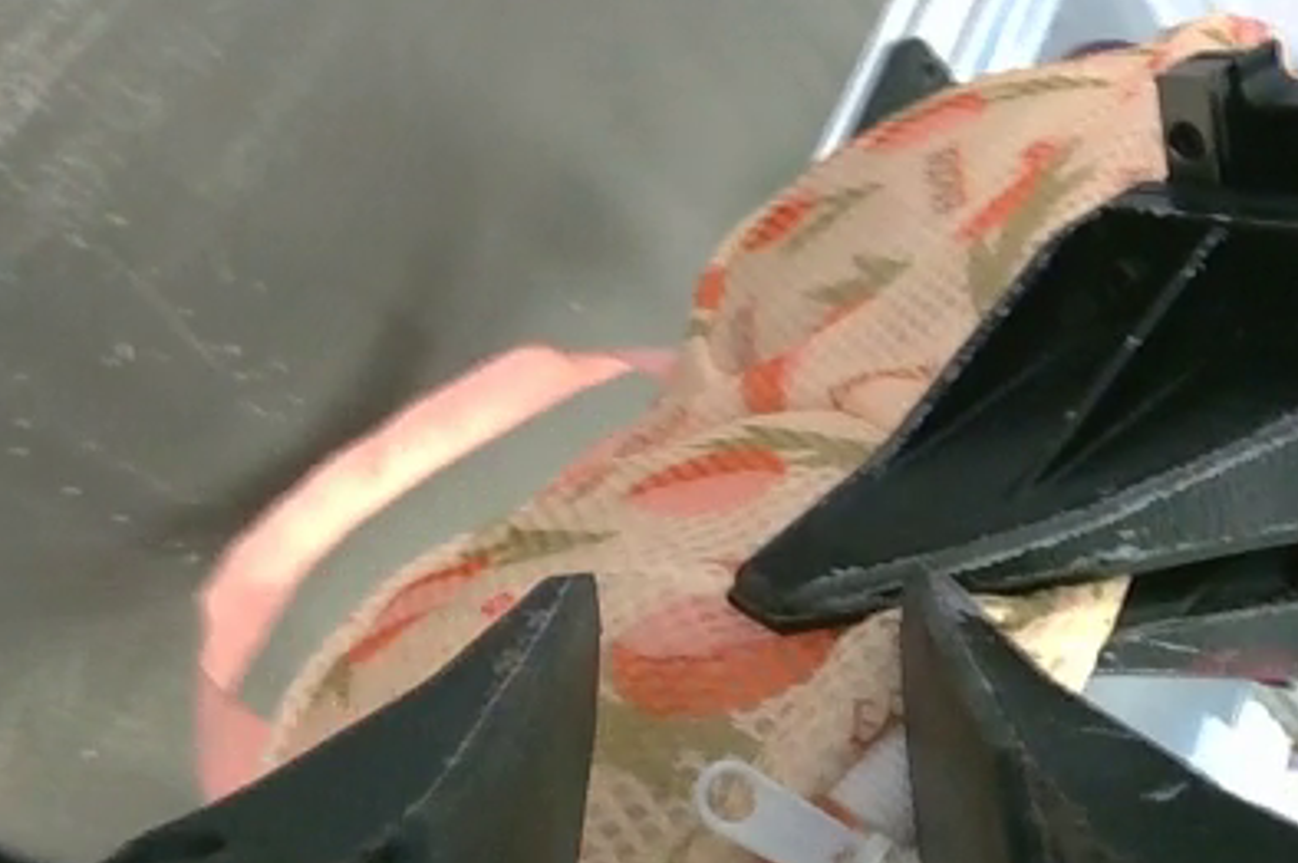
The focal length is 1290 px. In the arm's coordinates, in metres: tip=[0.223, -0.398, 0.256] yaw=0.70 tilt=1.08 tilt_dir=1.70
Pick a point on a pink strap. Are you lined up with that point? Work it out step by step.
Pink strap: at (525, 380)
Where the gripper would land if lowered vertically: (75, 500)
Offset right in the image: about 0.137 m
Offset up in the image: about 0.030 m
Image right, in the arm's axes = (cos(yaw), sin(yaw)) = (cos(0.70), sin(0.70)) = (0.765, 0.644)
Image up, in the arm's axes = (-sin(yaw), cos(yaw)) = (-0.644, 0.765)
Move = offset right * image right + offset up * image up = 0.137 * (0.765, 0.644) + 0.030 * (-0.644, 0.765) = (0.085, 0.111) m
New position = tip + move = (0.223, -0.398) + (0.085, 0.111) = (0.308, -0.287) m
Length of the move = sqrt(0.085^2 + 0.111^2) = 0.140 m
Lined up (within 0.02 m)? 0.140 >= 0.02, so no
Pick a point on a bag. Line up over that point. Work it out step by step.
Bag: at (845, 291)
Where the gripper would land if lowered vertically: (75, 500)
Offset right in the image: about 0.087 m
Offset up in the image: about 0.044 m
Image right, in the arm's axes = (cos(yaw), sin(yaw)) = (cos(0.70), sin(0.70)) = (0.765, 0.644)
Image up, in the arm's axes = (-sin(yaw), cos(yaw)) = (-0.644, 0.765)
Move = offset right * image right + offset up * image up = 0.087 * (0.765, 0.644) + 0.044 * (-0.644, 0.765) = (0.038, 0.090) m
New position = tip + move = (0.223, -0.398) + (0.038, 0.090) = (0.261, -0.308) m
Length of the move = sqrt(0.038^2 + 0.090^2) = 0.098 m
Already lined up (within 0.02 m)? 0.098 >= 0.02, so no
